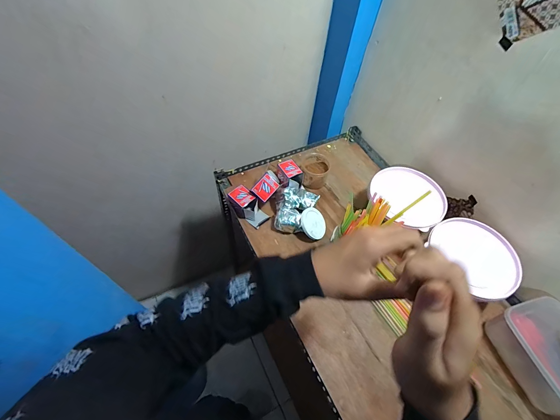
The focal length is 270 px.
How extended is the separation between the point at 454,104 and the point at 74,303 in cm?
86.6

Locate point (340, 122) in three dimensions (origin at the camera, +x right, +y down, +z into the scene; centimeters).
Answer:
(21.8, -31.7, 98.7)

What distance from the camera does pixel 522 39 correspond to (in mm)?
488

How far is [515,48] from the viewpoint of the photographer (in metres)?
0.502

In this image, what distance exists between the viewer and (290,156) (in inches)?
35.39

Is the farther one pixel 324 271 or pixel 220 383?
pixel 220 383

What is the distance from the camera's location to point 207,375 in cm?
135.6

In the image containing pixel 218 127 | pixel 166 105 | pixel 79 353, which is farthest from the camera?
pixel 218 127

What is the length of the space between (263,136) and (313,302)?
61.0 cm

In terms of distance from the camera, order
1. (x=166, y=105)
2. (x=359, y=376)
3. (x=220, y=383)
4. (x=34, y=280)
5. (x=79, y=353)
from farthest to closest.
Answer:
(x=220, y=383) > (x=166, y=105) > (x=359, y=376) > (x=34, y=280) > (x=79, y=353)

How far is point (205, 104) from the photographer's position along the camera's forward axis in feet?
2.740

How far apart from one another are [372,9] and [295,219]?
0.583 meters

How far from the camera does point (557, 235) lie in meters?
0.554

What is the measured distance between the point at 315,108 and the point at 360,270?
0.836 meters

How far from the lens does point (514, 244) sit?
630mm

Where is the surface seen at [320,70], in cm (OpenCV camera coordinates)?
(13.5, -46.6, 91.4)

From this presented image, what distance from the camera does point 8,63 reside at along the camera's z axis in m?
0.546

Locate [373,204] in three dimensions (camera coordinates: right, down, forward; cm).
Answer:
(17.7, -1.1, 51.7)

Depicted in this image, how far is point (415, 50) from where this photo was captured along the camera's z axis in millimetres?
676

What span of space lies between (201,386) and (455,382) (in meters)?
1.456

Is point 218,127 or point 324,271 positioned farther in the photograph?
point 218,127

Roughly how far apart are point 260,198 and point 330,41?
531mm
